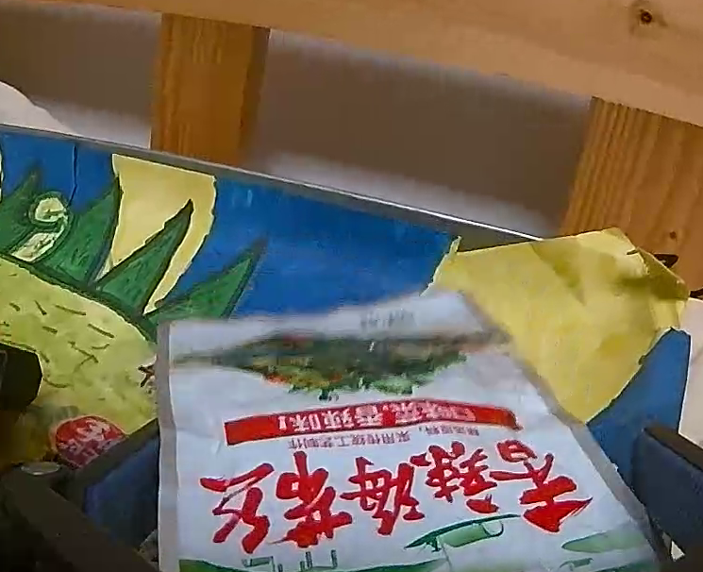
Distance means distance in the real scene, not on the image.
Distance, the spot at (151,27) to the spot at (576,71)?
Answer:
~0.191 meters
Distance, the spot at (623,15) to the spot at (505,67)?
Answer:
~0.051 meters
Distance, the spot at (361,12) to the spot at (220,421)?
Answer:
~0.188 meters
Which is further off, the spot at (576,71) or the spot at (151,27)?
Answer:
the spot at (151,27)
What's the camera depth reading for the spot at (91,193)?
Answer:
~0.297 meters
Which one is more distant from the lens: the spot at (505,67) or the spot at (220,421)?
Answer:
the spot at (505,67)
Where along the depth axis is the spot at (623,15), counting from the camera?
Answer:
~0.238 meters
How far back from the lens is the spot at (361,12)?
Answer:
~0.266 meters
